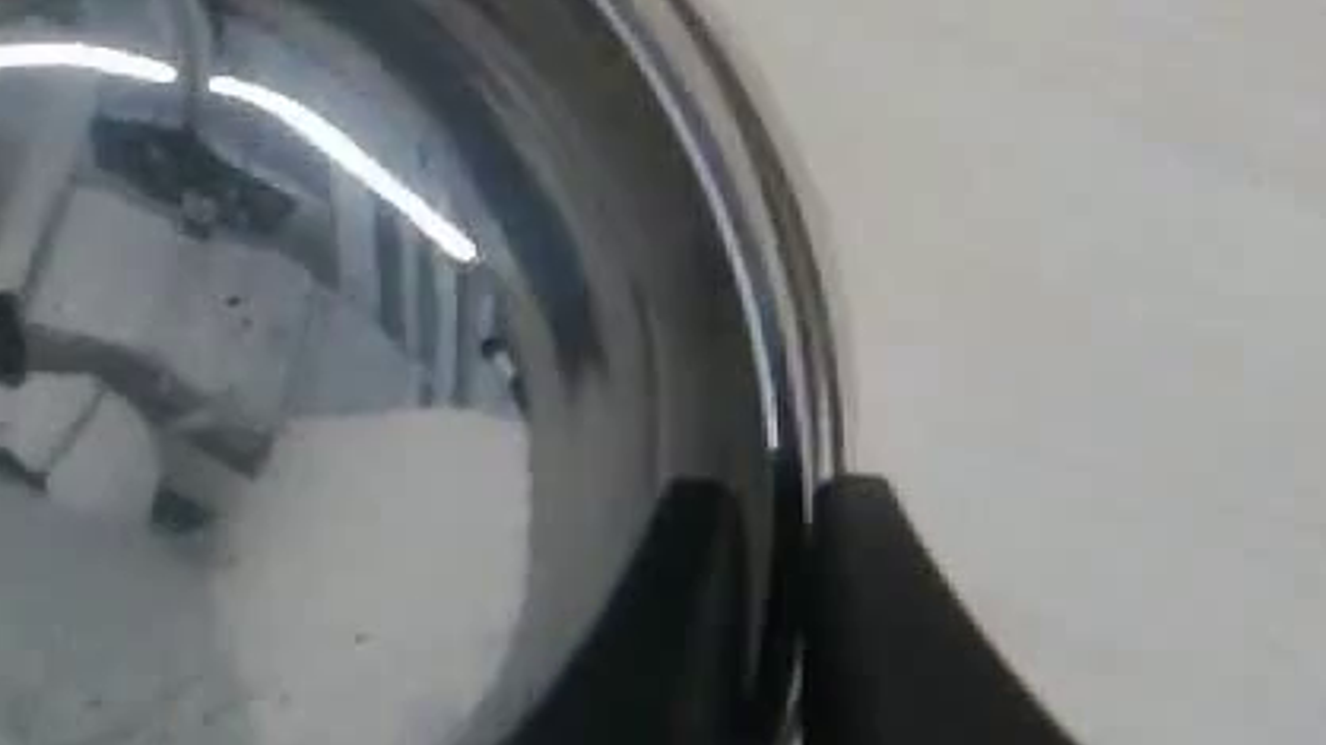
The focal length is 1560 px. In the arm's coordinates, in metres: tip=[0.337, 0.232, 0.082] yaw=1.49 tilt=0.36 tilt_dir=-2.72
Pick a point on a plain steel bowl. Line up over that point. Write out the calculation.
Plain steel bowl: at (198, 45)
Where the gripper would land: (882, 402)
Gap right in the picture ~ -0.065 m
Gap up in the picture ~ 0.043 m
Picture right, in the arm's axes = (cos(yaw), sin(yaw)) = (cos(1.49), sin(1.49)) = (0.081, 0.997)
Picture up, in the arm's axes = (-sin(yaw), cos(yaw)) = (-0.997, 0.081)
Move = gap right * picture right + gap up * picture up = -0.065 * (0.081, 0.997) + 0.043 * (-0.997, 0.081) = (-0.048, -0.061) m
Target = tip + move = (0.337, 0.232) + (-0.048, -0.061) = (0.289, 0.171) m
Length of the move = sqrt((-0.048)**2 + (-0.061)**2) = 0.078 m
Already lined up (within 0.02 m)? 0.078 >= 0.02, so no
